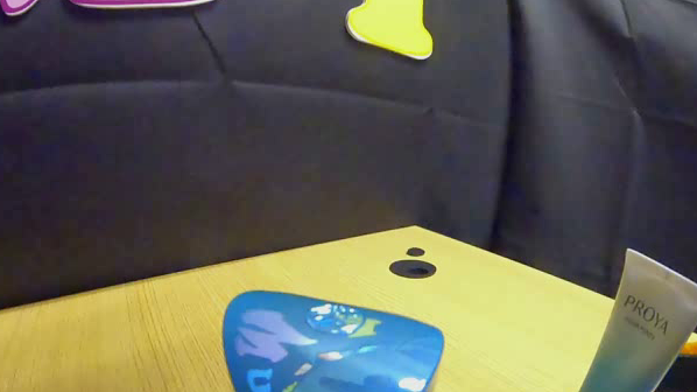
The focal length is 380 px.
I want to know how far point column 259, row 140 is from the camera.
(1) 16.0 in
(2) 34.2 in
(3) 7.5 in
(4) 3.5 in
1
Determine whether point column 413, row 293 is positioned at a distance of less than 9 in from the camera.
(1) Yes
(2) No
2
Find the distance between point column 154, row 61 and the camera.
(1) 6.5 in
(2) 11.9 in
2
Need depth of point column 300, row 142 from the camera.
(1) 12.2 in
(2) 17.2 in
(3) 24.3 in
2
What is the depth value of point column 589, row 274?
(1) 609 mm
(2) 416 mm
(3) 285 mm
1
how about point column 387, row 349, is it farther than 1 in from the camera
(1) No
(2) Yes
2
